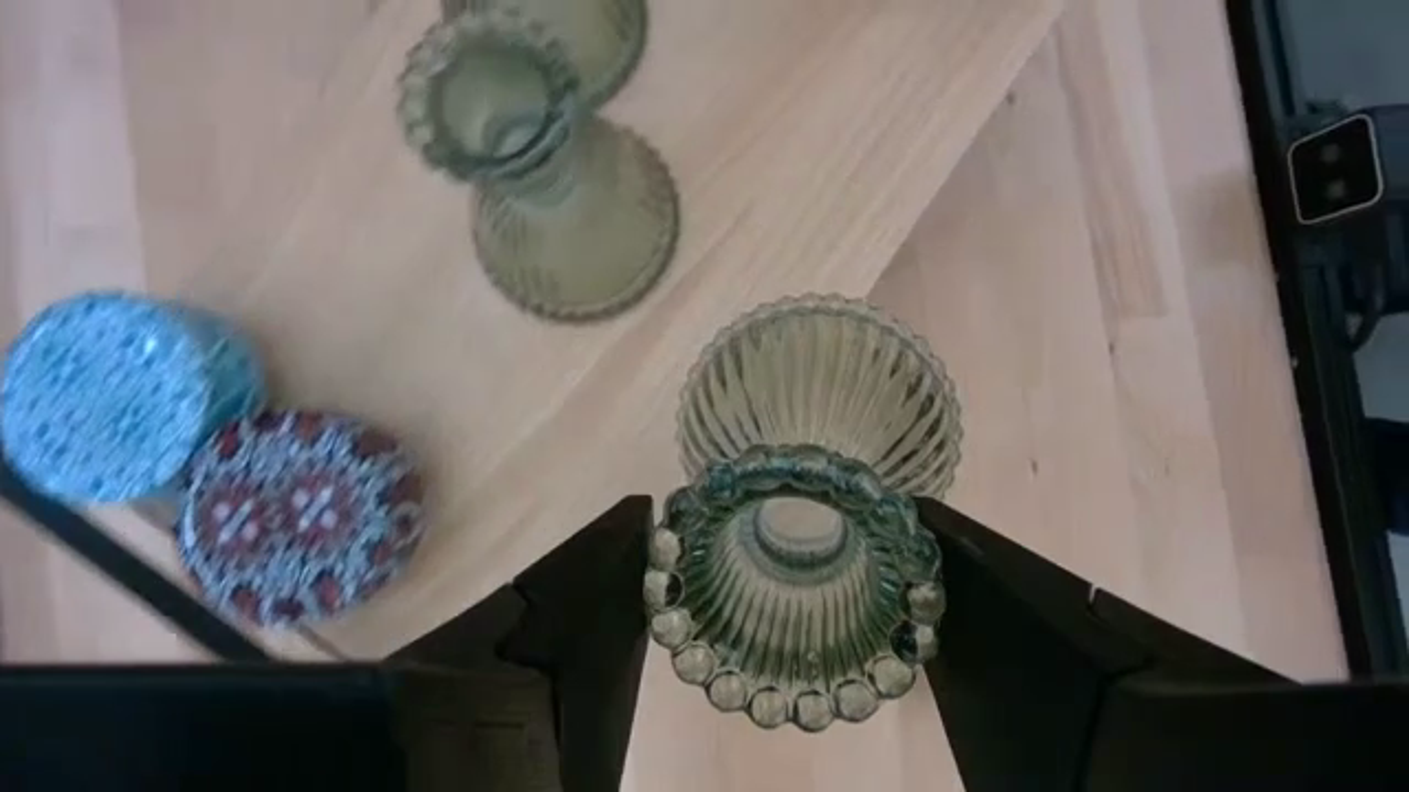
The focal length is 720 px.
The breadth of the olive-green bell-shaped candle stick holder seen at (815,397) is about 1.2 inches.
The olive-green bell-shaped candle stick holder seen at (815,397) is at a depth of 4.0 inches.
The real-world length of the olive-green bell-shaped candle stick holder seen at (815,397) comes to approximately 2.3 inches.
